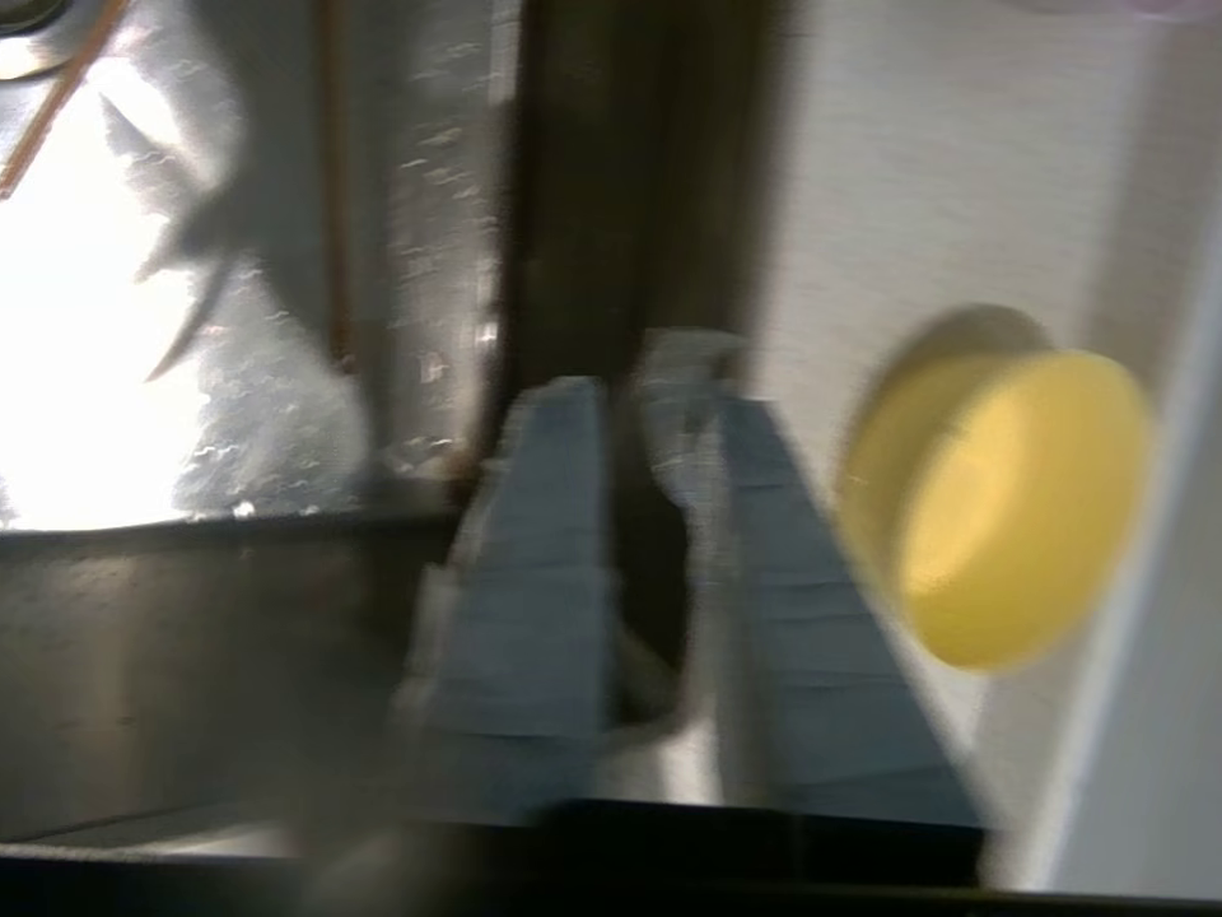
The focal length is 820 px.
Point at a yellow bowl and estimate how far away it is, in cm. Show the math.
Position in the image: (1008, 503)
Endpoints: (915, 640), (1054, 348)
Size in the image = sqrt((1054 - 915)**2 + (640 - 348)**2) = 323 px
Real size ~ 12.5 cm
Distance from the camera = focal length * real size / size in the image = 820 * 12.5 / 323 = 31.7 cm
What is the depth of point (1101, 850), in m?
0.345
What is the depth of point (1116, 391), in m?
0.291
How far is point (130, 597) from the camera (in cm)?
36.8
